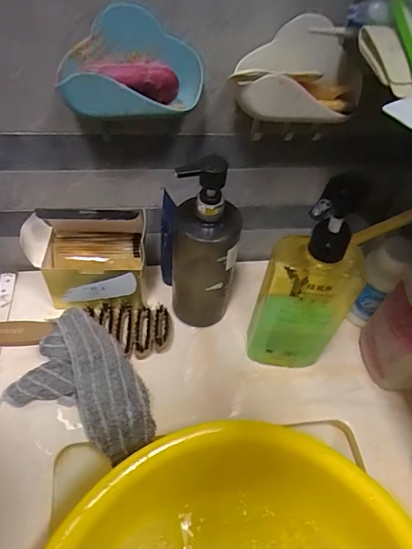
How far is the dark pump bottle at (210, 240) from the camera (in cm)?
42.7
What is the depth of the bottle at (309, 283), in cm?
38.5
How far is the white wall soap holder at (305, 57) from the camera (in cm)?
35.7
